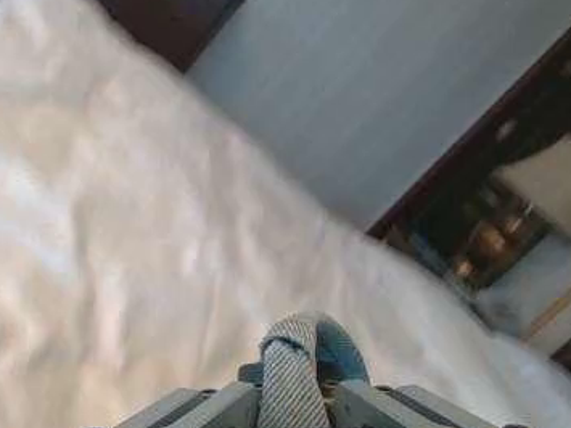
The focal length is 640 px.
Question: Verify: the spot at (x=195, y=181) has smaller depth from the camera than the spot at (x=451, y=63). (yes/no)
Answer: Yes.

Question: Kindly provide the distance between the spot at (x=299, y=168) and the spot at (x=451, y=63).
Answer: Approximately 1.08 m.

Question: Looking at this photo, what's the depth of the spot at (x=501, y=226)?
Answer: Approximately 2.77 m.

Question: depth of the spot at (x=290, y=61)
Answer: Approximately 3.66 m.

